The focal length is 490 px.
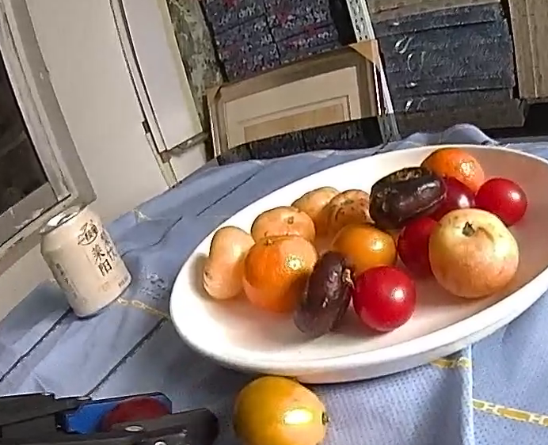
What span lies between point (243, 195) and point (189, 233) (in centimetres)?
9.5

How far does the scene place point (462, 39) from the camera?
4.097 feet

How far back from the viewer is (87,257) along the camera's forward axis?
0.41 meters

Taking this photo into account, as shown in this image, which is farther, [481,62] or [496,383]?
[481,62]

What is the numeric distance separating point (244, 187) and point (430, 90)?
981 millimetres

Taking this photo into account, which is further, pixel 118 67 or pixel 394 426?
pixel 118 67

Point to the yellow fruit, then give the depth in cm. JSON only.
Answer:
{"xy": [279, 420], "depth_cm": 17.8}

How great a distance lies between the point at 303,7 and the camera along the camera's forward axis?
1.53 meters

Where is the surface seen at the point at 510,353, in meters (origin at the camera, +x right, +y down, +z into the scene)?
(0.106, 0.058, 0.195)

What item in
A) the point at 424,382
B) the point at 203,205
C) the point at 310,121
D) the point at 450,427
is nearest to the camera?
the point at 450,427

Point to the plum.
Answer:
[134,412]

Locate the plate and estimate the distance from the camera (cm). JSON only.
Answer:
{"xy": [539, 284], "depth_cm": 17.8}

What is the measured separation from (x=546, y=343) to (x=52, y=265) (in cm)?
39.0

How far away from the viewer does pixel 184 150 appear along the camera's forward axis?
1.73 metres

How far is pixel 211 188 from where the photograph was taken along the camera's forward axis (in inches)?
25.22

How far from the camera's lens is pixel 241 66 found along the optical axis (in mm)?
1765

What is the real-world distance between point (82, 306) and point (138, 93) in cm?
131.9

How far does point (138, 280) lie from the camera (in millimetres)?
440

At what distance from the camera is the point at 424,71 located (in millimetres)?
1357

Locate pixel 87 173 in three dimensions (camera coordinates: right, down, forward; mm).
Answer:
(-599, -174, 1473)
